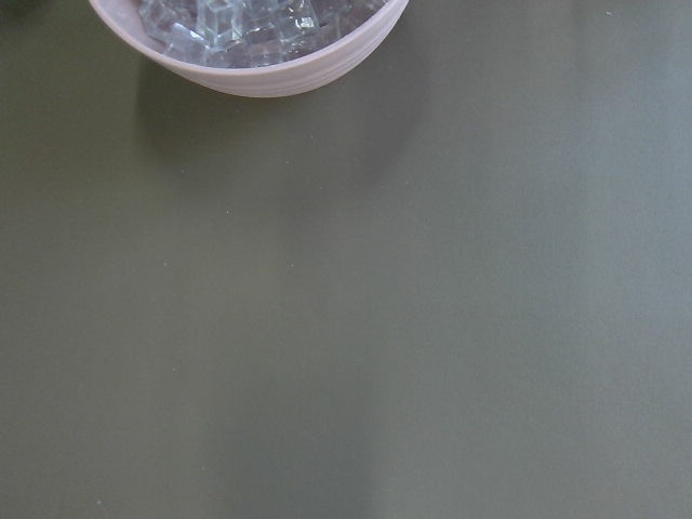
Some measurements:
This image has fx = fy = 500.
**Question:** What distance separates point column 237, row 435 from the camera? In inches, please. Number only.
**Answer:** 12.4

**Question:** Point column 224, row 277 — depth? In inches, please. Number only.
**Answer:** 13.0

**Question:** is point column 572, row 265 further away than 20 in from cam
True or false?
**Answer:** false

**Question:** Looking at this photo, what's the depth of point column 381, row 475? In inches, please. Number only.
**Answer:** 12.0

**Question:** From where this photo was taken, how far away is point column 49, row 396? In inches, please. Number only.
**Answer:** 13.0

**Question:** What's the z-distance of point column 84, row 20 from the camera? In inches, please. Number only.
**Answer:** 14.4

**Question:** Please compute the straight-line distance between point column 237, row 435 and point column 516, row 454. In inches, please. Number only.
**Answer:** 6.8

